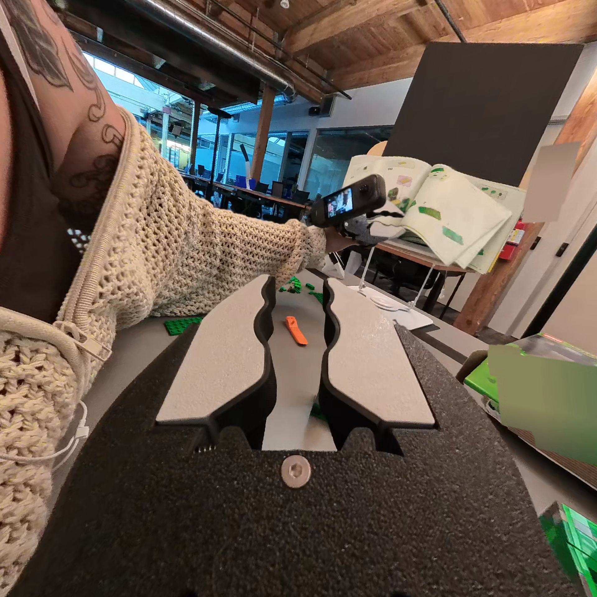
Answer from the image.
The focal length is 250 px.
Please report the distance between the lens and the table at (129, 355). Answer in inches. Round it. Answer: 11
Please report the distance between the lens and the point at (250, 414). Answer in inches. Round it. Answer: 3
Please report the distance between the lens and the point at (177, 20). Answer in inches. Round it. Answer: 134
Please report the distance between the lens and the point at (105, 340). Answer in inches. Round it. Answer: 7
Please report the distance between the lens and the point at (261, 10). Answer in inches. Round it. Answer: 153
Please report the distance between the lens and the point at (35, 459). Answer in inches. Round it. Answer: 5
